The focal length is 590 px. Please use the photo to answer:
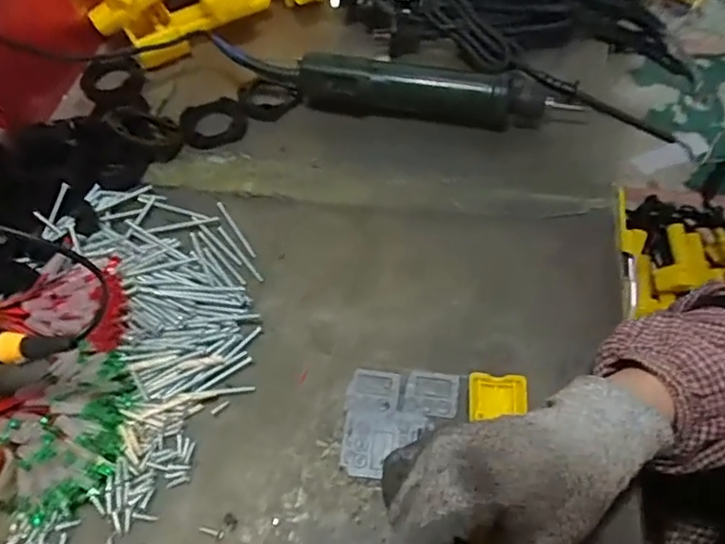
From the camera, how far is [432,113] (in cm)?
50.8

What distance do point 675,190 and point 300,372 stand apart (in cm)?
127.8

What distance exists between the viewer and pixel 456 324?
1.323 feet

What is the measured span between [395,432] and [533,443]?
108 mm

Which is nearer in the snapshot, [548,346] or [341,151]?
[548,346]

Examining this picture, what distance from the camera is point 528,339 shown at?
39.9cm

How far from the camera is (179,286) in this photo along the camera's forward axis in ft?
1.38

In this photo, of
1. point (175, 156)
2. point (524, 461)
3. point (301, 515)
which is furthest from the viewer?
point (175, 156)

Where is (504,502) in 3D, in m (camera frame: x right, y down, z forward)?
(0.063, 0.102, 0.260)

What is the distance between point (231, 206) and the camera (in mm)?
472

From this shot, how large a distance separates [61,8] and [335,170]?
0.32 meters

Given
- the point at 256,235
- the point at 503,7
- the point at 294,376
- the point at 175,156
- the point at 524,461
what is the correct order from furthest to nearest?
the point at 503,7 → the point at 175,156 → the point at 256,235 → the point at 294,376 → the point at 524,461

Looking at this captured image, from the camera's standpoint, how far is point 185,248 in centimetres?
44.5

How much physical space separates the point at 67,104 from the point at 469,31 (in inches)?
15.45

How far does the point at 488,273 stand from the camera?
42.0cm

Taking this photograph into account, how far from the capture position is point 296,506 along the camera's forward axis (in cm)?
34.9

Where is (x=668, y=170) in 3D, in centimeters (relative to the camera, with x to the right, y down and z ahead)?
(73.4, -24.4, 140.5)

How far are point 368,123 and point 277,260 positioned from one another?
0.539ft

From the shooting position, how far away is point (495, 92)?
0.49m

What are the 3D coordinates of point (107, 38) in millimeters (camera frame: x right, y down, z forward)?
(-258, -236, 592)

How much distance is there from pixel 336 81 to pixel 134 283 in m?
0.24

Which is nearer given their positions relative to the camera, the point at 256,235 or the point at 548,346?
the point at 548,346

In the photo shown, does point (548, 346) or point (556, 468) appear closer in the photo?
point (556, 468)
